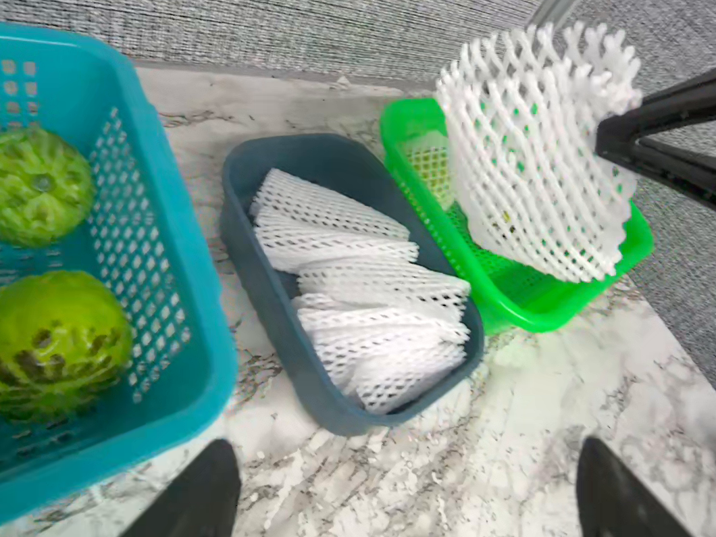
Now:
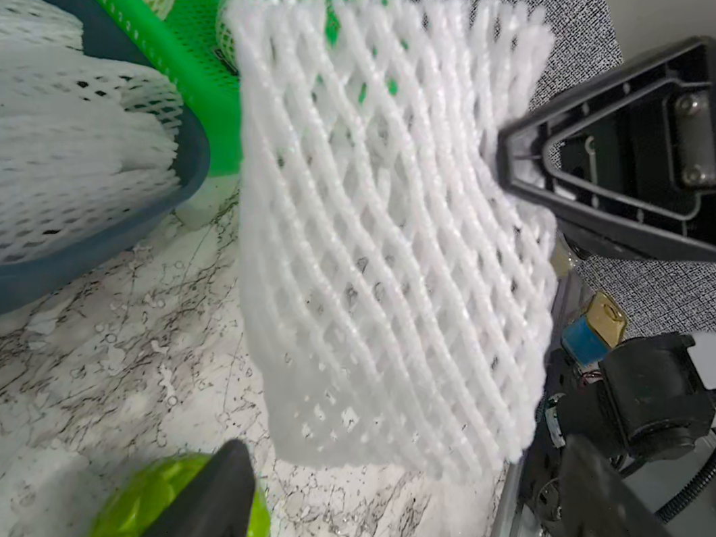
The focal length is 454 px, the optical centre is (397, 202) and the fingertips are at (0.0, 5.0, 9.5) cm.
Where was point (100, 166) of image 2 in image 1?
[427, 344]
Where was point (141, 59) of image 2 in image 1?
[447, 264]
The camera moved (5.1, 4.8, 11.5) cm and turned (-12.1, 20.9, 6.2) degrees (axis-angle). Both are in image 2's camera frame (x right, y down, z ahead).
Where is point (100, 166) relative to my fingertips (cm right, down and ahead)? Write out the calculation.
Same point in image 1: (427, 344)
Lens distortion: small
With the camera's turn undone = (427, 344) rotated by (12.1, -20.9, -6.2) degrees = (269, 251)
Parallax in x = 269 − 100 = 169 px
Pixels from centre = 269 − 397 = -128 px
Depth = (focal length × move right − pixels from centre × move ahead) / parallax = (454 × 5.1 − (-128) × 11.5) / 169 = (2315.4 − (-1472)) / 169 = 3787.4 / 169 = 22.4 cm
Right of the camera ≈ -14.8 cm
Down from the camera ≈ -1.7 cm
From the fingertips = (right, down, depth) − fingertips = (-14.8, -1.7, 22.4) − (0.0, 5.0, 9.5) = (-14.8, -6.7, 12.9) cm
If I closed now, would that point be between the fingertips? no
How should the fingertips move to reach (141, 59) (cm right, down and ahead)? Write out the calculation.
Same point in image 1: (447, 264)
Lens distortion: small
With the camera's turn undone = (447, 264) rotated by (12.1, -20.9, -6.2) degrees = (280, 170)
Parallax in x = 280 − 141 = 139 px
Pixels from centre = 280 − 397 = -117 px
Depth = (focal length × move right − pixels from centre × move ahead) / parallax = (454 × 5.1 − (-117) × 11.5) / 139 = (2315.4 − (-1345.5)) / 139 = 3660.9 / 139 = 26.3 cm
Right of the camera ≈ -14.9 cm
Down from the camera ≈ -7.9 cm
From the fingertips = (right, down, depth) − fingertips = (-14.9, -7.9, 26.3) − (0.0, 5.0, 9.5) = (-14.9, -12.9, 16.8) cm
If I closed now, would that point be between the fingertips? no
